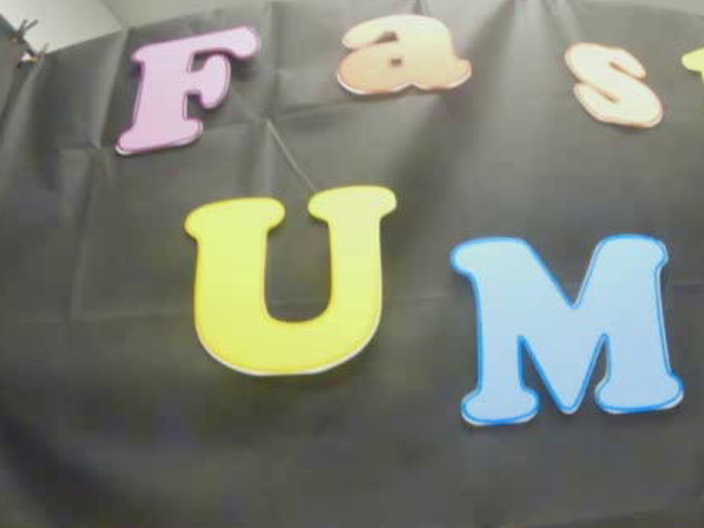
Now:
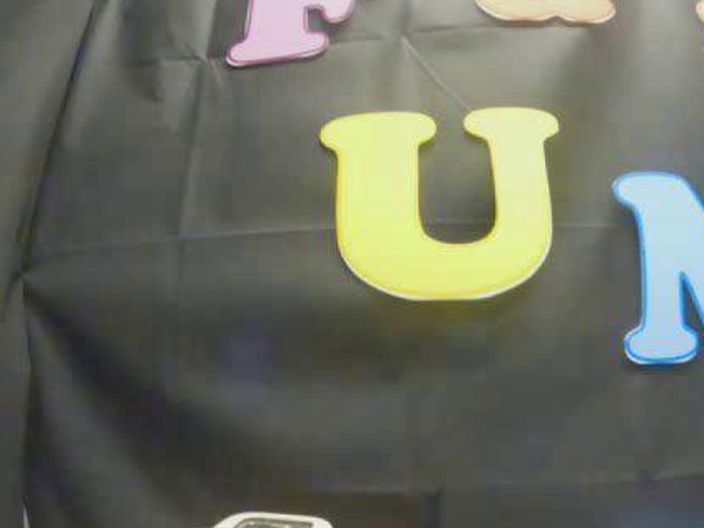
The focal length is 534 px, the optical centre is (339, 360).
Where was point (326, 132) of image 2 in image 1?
[190, 221]
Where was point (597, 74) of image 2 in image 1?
[449, 140]
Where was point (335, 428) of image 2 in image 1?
[196, 485]
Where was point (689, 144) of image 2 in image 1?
[538, 203]
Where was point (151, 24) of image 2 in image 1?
[56, 109]
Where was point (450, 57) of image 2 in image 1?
[307, 137]
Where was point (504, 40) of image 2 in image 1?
[358, 115]
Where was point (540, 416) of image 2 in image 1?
[376, 475]
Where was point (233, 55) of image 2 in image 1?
[121, 144]
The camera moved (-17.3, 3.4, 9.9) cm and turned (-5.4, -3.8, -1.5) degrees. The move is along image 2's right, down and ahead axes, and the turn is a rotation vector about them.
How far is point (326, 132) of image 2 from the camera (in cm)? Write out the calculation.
In image 1: (190, 221)
Lens distortion: too large to triangulate
Depth by eye ~ 76.3 cm
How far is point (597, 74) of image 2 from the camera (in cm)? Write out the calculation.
In image 1: (449, 140)
Lens distortion: too large to triangulate
Depth by eye ~ 69.1 cm
